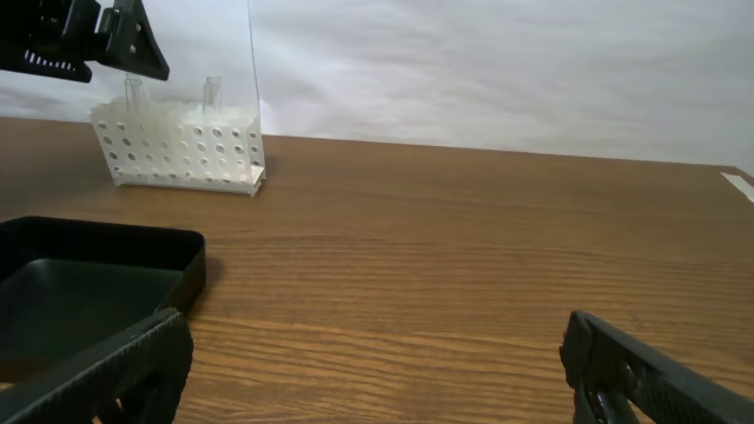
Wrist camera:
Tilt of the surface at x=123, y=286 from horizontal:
1°
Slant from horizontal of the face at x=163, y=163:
88°
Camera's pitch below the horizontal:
33°
